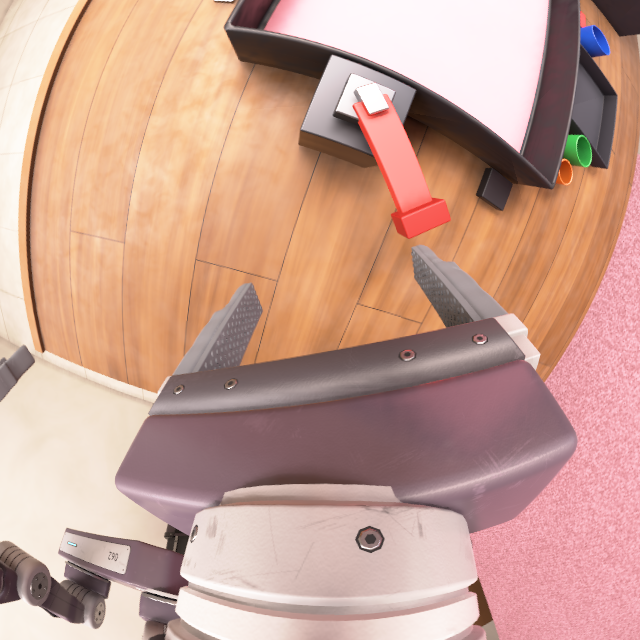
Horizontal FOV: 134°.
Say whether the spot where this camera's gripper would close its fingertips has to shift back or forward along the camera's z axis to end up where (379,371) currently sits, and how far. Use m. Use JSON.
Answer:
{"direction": "back", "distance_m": 0.118}

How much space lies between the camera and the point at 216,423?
6.2 cm

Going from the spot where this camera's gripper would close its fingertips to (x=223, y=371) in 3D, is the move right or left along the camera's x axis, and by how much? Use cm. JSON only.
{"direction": "left", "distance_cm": 4.0}

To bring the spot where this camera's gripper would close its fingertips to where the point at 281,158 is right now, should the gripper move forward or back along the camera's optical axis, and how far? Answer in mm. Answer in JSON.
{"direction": "forward", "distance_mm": 111}

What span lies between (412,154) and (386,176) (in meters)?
0.03

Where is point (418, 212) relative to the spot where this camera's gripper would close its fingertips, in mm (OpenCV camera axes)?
(77, -66, 31)

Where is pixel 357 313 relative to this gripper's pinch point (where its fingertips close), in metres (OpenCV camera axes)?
(0.047, 0.018, 0.223)

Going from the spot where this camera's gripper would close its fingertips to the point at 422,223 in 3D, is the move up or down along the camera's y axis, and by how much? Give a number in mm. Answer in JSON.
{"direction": "up", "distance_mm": 58}

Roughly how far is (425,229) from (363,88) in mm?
136

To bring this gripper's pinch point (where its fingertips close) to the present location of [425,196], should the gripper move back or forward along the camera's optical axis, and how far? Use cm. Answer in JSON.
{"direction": "forward", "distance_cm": 3.6}

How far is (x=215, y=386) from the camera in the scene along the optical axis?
0.08 m

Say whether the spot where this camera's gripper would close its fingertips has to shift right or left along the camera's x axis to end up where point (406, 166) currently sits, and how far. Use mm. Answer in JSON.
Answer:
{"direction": "right", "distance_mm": 67}

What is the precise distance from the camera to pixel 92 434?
1.03m

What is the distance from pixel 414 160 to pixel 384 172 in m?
0.03

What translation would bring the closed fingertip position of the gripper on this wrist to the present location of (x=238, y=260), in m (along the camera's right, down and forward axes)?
(-0.119, -0.053, 0.168)

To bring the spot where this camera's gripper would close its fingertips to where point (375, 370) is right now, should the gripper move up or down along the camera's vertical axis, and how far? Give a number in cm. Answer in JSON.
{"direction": "down", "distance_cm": 4.0}

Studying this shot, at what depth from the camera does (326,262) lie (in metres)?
0.36

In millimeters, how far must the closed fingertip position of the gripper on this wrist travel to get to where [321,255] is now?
186

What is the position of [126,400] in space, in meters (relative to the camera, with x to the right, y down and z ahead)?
(-1.188, 0.494, 1.330)

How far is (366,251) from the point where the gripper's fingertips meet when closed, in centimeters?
19.8
